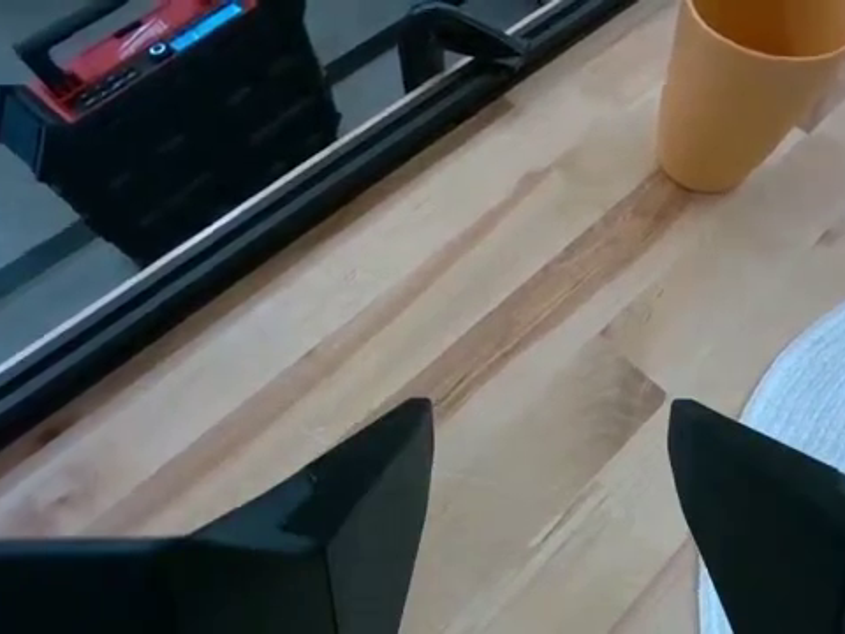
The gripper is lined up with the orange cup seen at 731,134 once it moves 11 cm right and 5 cm up.
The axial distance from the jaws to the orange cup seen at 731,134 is 21 cm.
